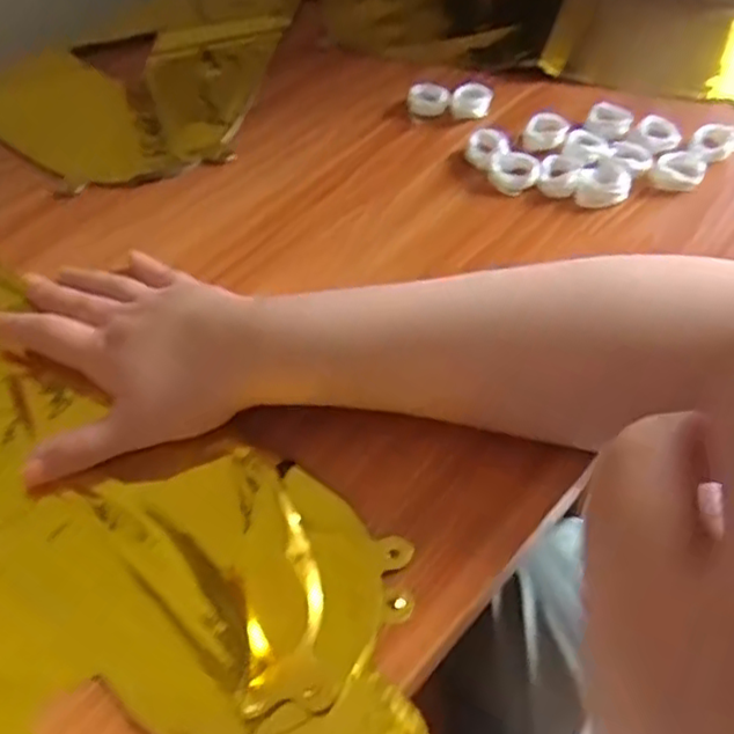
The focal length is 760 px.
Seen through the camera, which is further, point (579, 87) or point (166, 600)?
point (579, 87)

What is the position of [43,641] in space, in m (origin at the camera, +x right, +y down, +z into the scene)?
(-0.139, 0.118, 0.325)

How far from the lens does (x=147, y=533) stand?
1.128ft

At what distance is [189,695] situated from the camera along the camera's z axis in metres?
0.300

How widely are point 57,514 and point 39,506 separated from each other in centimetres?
1.1

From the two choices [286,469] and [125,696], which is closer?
[125,696]

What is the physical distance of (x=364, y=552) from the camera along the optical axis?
13.18 inches

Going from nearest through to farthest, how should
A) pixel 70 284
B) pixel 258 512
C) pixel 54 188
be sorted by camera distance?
pixel 258 512 < pixel 70 284 < pixel 54 188

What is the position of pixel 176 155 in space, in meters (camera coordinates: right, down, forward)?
(-0.134, -0.149, 0.533)

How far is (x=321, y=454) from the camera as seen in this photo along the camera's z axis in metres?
0.367

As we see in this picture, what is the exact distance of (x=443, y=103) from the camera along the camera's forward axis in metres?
0.530

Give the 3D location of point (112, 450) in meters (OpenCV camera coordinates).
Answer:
(-0.123, 0.041, 0.366)

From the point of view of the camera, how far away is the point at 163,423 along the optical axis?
14.19 inches

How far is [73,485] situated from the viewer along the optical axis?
36.6cm

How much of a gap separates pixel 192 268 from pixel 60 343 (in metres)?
0.129

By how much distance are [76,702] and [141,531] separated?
73 millimetres

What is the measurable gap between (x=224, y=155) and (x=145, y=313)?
175 millimetres

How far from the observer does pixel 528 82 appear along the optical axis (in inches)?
21.95

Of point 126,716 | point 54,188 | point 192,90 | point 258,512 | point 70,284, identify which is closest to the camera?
point 126,716

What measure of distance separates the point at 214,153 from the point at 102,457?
0.252 m

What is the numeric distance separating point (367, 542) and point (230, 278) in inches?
9.25

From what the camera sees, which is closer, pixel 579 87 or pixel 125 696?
pixel 125 696

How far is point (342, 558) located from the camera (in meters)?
0.331
